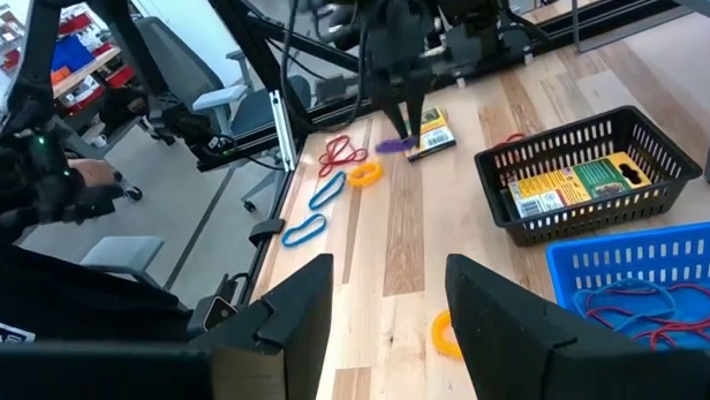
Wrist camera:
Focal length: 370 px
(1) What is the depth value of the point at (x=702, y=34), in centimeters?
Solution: approx. 47 centimeters
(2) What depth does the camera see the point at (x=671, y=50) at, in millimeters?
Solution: approx. 477 millimeters
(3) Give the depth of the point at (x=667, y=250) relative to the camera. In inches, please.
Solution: approx. 11 inches
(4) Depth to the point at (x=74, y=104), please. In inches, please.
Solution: approx. 130 inches
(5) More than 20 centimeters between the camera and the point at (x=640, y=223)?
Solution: yes
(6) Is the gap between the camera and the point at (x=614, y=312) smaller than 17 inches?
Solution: yes
